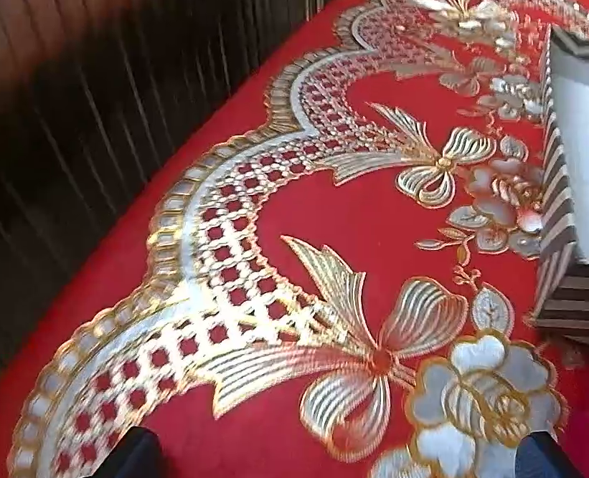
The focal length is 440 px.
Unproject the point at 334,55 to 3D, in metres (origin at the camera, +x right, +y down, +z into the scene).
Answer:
(0.023, -0.119, 0.267)

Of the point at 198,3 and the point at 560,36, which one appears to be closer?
the point at 560,36

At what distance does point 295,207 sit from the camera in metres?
0.176

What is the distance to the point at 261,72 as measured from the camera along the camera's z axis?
0.256 m

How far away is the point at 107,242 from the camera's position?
172 mm

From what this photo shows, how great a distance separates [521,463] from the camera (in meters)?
0.095

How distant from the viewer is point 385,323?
0.455 ft

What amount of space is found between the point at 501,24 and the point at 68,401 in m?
0.385

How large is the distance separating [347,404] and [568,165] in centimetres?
16.2

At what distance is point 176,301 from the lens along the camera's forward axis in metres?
0.150

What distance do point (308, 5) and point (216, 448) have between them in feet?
1.989

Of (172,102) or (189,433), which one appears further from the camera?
(172,102)

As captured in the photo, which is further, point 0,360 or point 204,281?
point 0,360

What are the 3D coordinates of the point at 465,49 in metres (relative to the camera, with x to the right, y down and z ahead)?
(0.116, -0.141, 0.281)

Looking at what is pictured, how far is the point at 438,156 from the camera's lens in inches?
7.70

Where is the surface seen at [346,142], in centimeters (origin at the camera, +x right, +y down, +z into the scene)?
(2.3, -4.6, 20.4)

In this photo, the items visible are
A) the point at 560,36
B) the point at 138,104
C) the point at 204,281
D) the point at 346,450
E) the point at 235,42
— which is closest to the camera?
the point at 346,450

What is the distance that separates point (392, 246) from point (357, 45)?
18.0cm

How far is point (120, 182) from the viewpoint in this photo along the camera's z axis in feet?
1.147

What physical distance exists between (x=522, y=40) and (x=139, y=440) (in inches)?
14.52

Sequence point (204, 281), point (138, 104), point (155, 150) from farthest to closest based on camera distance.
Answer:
1. point (155, 150)
2. point (138, 104)
3. point (204, 281)

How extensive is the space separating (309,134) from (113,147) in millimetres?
194

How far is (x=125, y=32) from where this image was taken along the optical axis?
0.978 ft
